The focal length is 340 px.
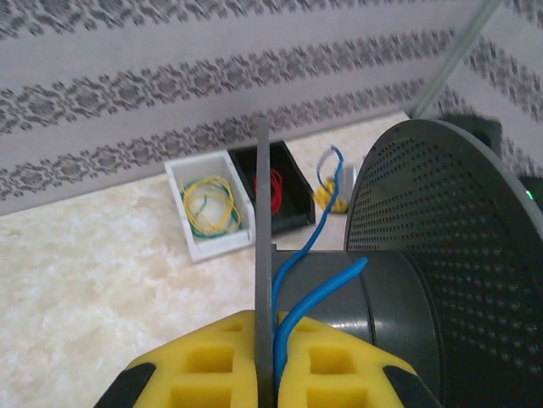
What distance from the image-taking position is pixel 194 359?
7.2 cm

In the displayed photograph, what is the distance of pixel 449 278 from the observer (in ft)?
0.393

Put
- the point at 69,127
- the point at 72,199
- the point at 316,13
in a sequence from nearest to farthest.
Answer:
the point at 69,127, the point at 316,13, the point at 72,199

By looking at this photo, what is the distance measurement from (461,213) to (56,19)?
0.477m

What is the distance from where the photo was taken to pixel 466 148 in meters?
0.106

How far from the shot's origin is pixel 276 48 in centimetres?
57.6

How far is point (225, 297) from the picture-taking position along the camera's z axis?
0.564 metres

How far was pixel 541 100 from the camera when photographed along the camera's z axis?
27.25 inches

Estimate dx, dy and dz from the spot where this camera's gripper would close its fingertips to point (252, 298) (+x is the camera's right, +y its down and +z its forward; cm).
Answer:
(-2.4, 12.2, 47.6)

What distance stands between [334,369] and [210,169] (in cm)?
59.5

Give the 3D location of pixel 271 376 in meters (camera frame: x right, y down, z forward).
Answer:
(0.001, 0.034, 0.066)

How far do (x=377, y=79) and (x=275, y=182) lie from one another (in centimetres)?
35.4

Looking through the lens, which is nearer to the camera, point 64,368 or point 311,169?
point 64,368

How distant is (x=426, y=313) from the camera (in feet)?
0.421

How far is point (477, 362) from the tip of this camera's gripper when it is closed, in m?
0.070

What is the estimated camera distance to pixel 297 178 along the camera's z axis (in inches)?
25.57

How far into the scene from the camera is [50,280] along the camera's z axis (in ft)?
1.745

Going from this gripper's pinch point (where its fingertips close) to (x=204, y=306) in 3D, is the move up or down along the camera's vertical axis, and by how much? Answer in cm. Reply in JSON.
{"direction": "down", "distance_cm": 13.0}

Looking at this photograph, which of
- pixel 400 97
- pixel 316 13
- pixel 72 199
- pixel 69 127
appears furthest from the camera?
pixel 400 97

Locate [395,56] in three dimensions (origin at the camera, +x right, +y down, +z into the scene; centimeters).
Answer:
(29.1, -33.6, 74.2)

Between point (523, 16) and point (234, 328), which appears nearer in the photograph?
point (234, 328)

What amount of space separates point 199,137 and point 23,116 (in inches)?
11.30

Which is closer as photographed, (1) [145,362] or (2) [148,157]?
(1) [145,362]

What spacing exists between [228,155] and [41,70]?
0.314 metres

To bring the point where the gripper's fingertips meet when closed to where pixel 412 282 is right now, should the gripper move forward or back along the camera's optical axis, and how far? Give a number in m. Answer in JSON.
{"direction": "forward", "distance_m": 0.043}

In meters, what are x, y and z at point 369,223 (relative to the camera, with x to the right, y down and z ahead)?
(0.061, 0.010, 0.195)

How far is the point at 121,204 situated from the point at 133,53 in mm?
281
